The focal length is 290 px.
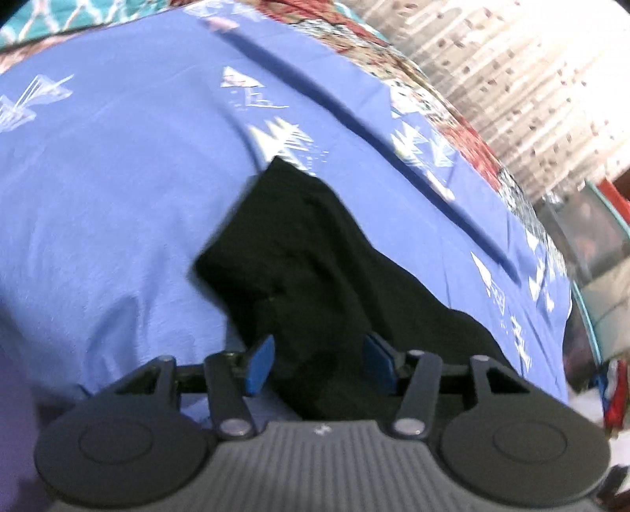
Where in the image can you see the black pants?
(315, 252)

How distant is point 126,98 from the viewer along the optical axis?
22.4 centimetres

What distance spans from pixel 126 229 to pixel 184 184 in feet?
0.234

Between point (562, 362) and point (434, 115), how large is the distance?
0.894 metres

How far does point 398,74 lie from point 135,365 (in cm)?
87.6

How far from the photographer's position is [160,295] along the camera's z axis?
0.164 metres

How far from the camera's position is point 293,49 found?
49.1 cm

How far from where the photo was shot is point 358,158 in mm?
471

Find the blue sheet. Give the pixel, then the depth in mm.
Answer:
[118, 197], 175 mm

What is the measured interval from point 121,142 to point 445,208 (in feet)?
1.946

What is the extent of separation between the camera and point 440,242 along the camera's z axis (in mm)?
500

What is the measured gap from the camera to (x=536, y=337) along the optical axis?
591mm

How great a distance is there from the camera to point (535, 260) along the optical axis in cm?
71.5

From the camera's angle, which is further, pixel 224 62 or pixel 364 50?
pixel 364 50

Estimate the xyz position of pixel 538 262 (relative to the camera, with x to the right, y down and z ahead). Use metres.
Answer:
(0.659, -0.024, 0.721)

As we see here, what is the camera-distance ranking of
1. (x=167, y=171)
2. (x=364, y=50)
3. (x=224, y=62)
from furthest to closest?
(x=364, y=50) > (x=224, y=62) > (x=167, y=171)

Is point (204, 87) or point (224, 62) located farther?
point (224, 62)

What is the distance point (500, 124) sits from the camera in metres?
1.101

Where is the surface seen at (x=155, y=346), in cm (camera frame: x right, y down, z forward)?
(-9.7, 4.4, 14.6)
